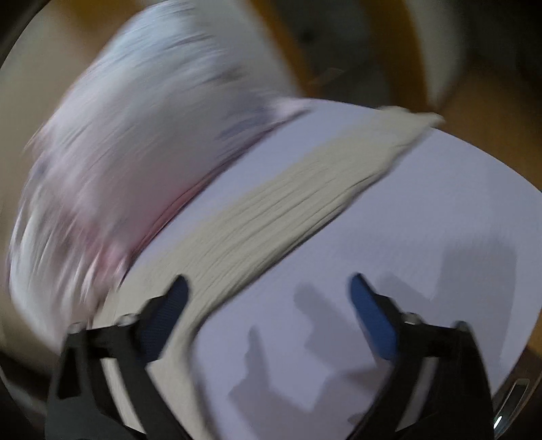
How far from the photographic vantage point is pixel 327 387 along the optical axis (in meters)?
0.102

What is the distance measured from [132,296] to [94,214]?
17.6cm

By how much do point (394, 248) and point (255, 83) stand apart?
1.132 feet

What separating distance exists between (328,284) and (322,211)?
6.7cm

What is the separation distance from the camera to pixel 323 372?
111mm

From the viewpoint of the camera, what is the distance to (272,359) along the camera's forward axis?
13.3 cm

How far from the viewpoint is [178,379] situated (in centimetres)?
15.9

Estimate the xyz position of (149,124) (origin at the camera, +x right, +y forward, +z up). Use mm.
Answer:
(-191, 258, 155)

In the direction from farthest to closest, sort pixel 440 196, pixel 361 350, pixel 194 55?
1. pixel 194 55
2. pixel 440 196
3. pixel 361 350

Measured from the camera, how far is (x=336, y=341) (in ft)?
0.395

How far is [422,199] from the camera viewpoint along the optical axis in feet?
0.468

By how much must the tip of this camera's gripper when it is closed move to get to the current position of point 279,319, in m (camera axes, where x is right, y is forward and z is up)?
(0.005, 0.023, -0.040)

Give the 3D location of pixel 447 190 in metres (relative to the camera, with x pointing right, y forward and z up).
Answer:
(0.154, 0.131, 0.028)

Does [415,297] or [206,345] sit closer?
[415,297]

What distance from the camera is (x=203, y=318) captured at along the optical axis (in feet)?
0.613

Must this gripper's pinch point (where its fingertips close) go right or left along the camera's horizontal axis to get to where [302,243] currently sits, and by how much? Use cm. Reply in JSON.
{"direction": "right", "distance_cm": 2.6}

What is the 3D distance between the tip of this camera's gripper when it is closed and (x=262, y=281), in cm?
5.5

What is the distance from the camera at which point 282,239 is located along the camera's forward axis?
0.189 metres

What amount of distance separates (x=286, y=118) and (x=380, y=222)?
289 millimetres

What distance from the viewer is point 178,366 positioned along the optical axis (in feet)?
0.559

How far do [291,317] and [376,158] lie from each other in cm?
16.9

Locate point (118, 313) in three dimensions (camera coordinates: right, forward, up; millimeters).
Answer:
(-283, 280, -168)

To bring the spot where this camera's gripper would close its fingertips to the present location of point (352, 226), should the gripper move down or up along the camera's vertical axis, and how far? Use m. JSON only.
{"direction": "up", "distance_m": 0.033}

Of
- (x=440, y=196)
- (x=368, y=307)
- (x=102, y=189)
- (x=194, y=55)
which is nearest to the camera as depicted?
(x=368, y=307)

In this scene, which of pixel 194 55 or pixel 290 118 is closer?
pixel 194 55

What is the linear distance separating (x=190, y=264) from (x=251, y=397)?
0.576 feet

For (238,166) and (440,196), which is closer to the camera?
(440,196)
